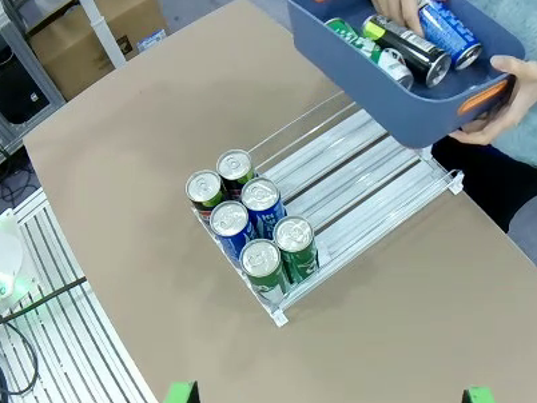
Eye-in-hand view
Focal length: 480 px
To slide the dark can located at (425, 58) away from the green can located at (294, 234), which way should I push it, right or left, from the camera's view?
Right.

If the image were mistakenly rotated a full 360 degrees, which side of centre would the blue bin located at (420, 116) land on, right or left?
Right.

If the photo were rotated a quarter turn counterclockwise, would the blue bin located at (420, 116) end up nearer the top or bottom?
Top.

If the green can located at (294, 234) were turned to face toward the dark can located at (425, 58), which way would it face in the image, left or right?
Right.

